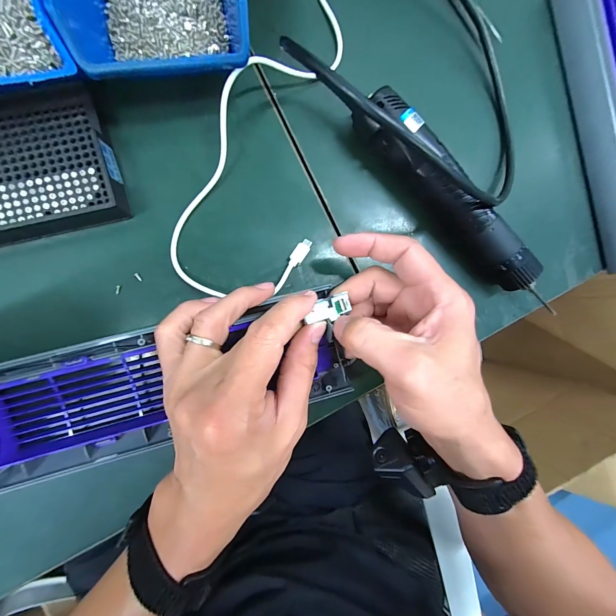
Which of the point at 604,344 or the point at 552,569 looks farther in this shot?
the point at 604,344

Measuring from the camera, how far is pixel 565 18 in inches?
10.20

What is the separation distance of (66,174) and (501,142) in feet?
1.183

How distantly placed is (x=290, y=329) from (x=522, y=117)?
32.0 cm

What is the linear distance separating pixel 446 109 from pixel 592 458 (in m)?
0.699

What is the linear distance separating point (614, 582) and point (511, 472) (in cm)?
18.8

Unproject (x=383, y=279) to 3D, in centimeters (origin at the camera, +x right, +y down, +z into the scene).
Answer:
(5.2, -2.0, 19.7)

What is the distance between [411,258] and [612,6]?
313 mm

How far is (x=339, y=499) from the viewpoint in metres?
0.344

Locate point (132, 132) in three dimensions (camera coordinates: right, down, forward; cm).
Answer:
(-13.8, -13.9, 22.3)

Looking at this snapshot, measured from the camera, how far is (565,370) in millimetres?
750

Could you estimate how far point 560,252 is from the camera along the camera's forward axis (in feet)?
0.898

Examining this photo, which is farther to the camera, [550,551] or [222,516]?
[550,551]

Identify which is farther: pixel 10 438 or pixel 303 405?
pixel 10 438

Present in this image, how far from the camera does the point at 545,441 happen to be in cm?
56.4

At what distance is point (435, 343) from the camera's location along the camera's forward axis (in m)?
0.157

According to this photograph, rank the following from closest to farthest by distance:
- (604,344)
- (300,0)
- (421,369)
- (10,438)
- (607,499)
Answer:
(421,369), (10,438), (300,0), (604,344), (607,499)

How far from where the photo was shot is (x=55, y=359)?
0.191m

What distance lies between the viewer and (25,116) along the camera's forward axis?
7.91 inches

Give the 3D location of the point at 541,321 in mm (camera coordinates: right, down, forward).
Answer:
(634, 38, 765)

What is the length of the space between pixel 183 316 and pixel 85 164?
5.56 inches

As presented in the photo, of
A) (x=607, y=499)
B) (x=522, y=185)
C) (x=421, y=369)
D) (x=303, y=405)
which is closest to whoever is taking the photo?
(x=421, y=369)

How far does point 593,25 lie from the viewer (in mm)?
244
